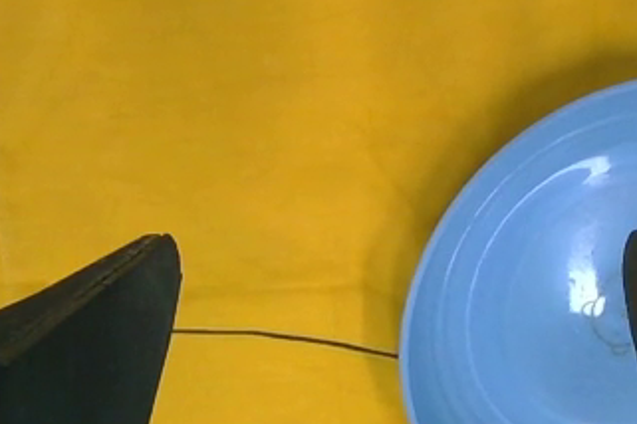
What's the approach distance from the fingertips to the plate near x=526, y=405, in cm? Around 4 centimetres
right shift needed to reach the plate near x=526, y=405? Yes
